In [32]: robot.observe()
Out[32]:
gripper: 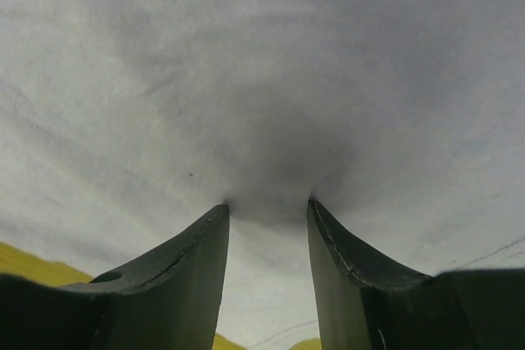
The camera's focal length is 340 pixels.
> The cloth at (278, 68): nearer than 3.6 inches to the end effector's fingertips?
Yes
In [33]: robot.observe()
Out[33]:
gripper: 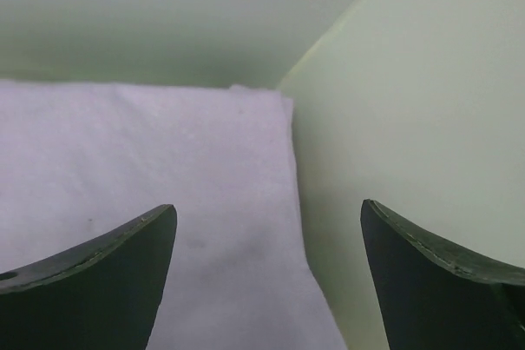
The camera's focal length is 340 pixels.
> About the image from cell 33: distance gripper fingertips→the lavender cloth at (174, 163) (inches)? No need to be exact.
My estimate: 5 inches.
